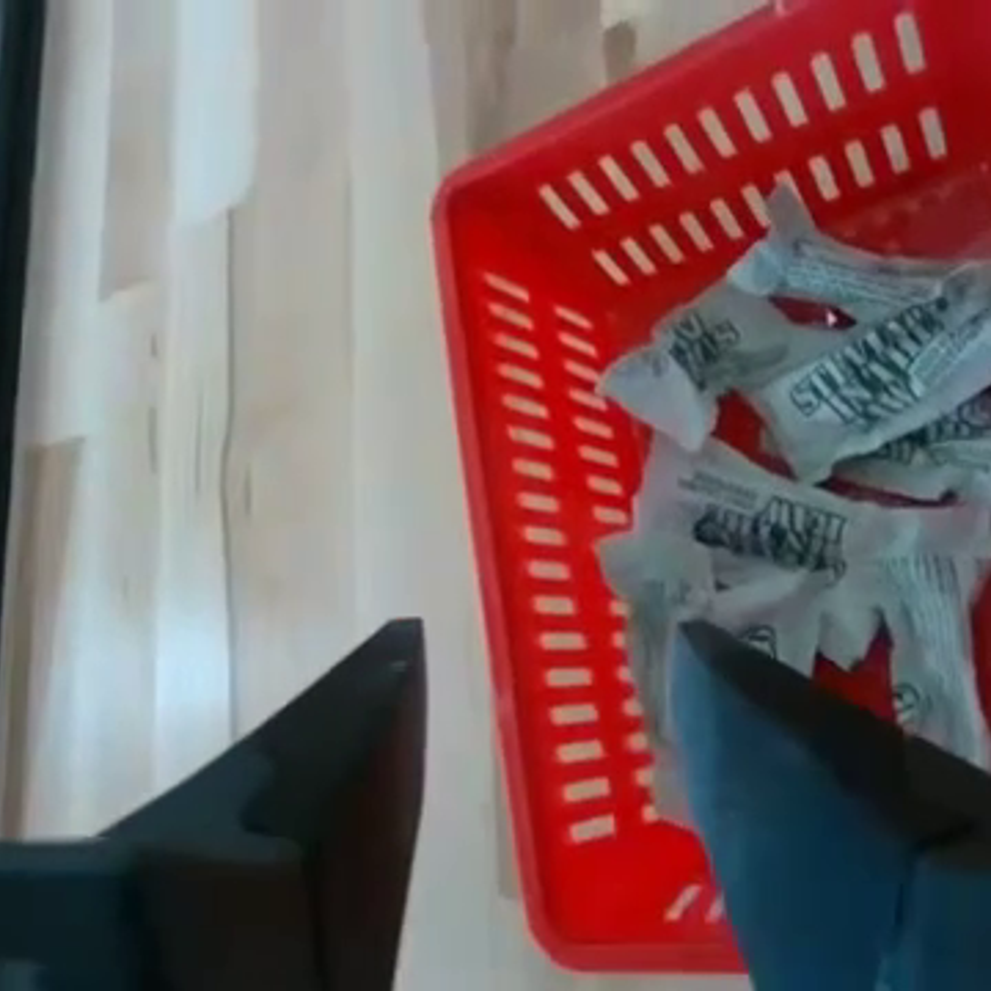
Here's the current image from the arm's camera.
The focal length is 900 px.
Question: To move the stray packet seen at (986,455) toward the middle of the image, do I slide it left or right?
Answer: Left.

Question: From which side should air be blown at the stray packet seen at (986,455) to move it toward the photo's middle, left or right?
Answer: Right.

